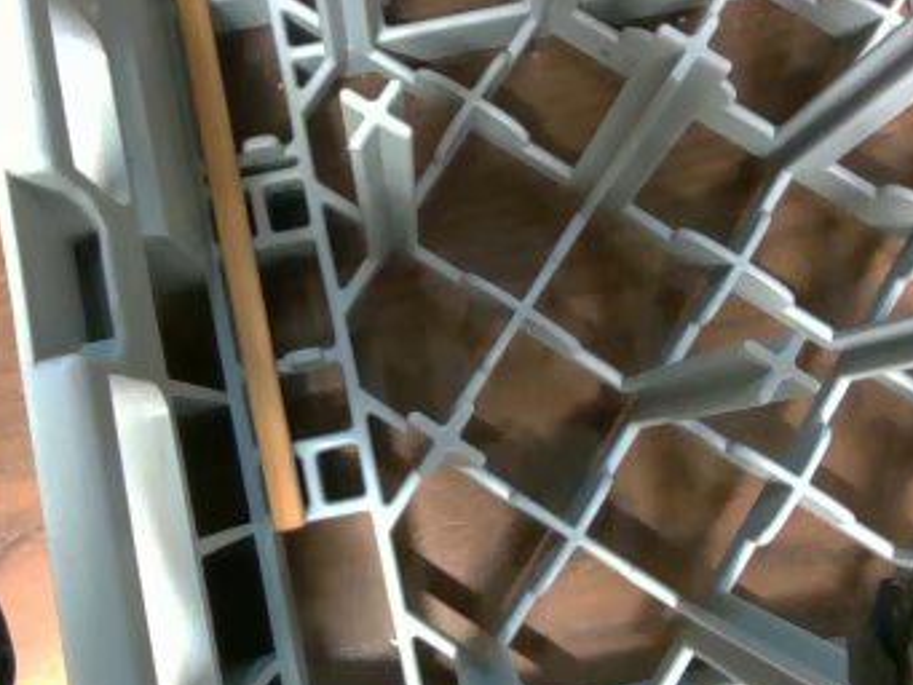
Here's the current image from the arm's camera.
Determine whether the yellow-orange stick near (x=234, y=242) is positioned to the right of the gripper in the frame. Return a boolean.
False
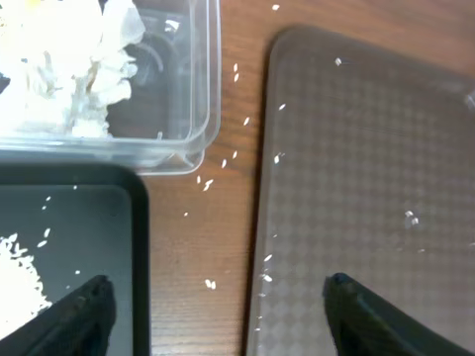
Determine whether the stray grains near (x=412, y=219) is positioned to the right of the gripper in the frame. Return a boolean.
True
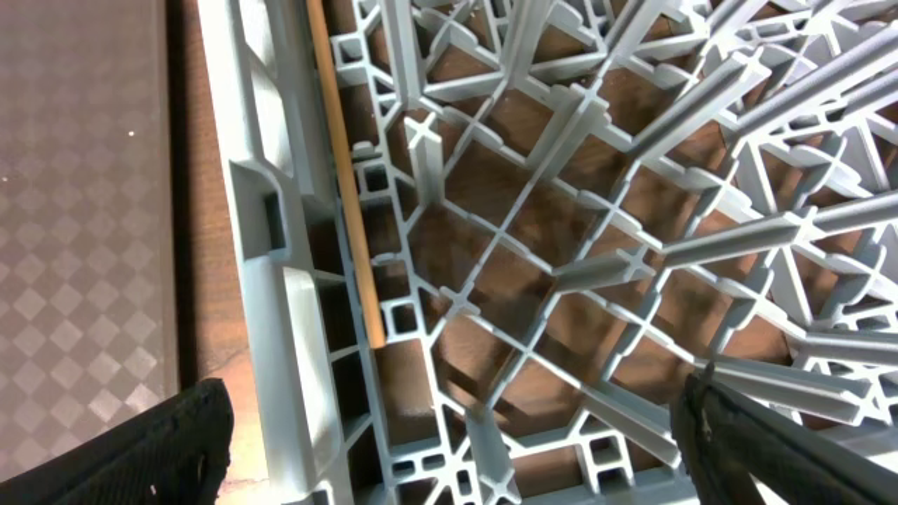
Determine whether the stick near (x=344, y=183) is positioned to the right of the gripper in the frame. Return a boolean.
False
